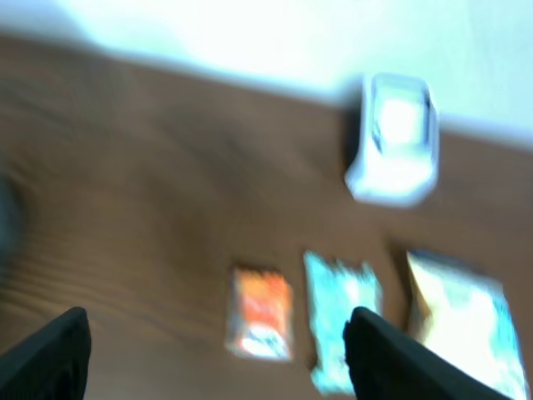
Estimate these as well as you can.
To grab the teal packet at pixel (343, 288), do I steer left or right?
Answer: My answer: right.
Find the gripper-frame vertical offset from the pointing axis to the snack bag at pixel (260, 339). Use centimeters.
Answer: Approximately 19.2 cm down.
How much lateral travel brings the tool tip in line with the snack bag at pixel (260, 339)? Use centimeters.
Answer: About 4.3 cm to the right.
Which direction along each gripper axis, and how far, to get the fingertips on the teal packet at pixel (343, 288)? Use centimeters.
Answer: It's 13.2 cm to the right, 17.1 cm down and 22.1 cm forward in the gripper's frame.
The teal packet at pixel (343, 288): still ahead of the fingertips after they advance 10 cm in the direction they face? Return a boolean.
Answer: True
